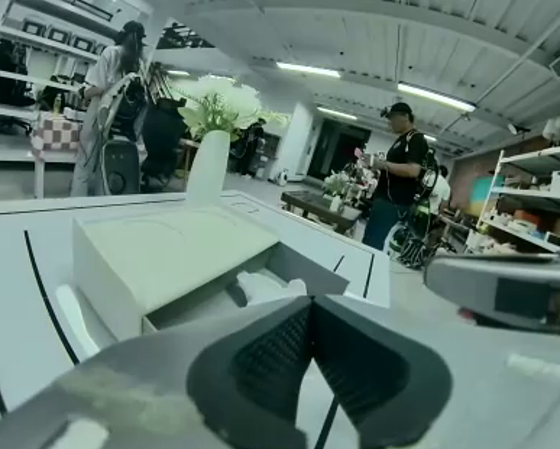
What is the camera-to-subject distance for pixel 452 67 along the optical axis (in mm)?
1864

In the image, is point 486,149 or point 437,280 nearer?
point 437,280

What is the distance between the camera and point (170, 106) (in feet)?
6.538

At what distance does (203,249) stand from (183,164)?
2.926 meters

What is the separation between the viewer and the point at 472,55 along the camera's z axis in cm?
145.6

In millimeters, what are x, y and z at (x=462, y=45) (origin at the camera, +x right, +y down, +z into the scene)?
(2010, -1911, 1398)

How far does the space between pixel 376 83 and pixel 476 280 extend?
4.051 meters

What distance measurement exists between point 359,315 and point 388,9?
265.4 centimetres

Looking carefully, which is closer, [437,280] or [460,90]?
[437,280]

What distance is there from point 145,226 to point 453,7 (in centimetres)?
269.3

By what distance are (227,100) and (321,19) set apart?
2.848m

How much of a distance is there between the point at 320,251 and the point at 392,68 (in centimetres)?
350.2

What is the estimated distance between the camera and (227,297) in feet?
0.945

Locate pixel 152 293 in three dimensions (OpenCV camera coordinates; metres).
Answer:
(-0.099, 0.056, 0.161)

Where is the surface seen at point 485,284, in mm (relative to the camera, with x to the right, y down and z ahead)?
(114, 40, 93)

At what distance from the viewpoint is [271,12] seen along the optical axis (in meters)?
2.019

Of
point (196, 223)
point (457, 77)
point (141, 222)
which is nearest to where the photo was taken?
point (141, 222)

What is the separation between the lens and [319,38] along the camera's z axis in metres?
2.405

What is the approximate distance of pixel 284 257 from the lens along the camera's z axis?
35.2 cm

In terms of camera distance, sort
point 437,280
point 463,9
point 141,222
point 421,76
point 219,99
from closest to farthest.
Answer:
point 437,280, point 141,222, point 219,99, point 463,9, point 421,76

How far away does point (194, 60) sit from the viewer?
3478mm

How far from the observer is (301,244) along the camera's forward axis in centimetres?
55.0

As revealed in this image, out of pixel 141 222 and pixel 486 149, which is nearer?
pixel 141 222
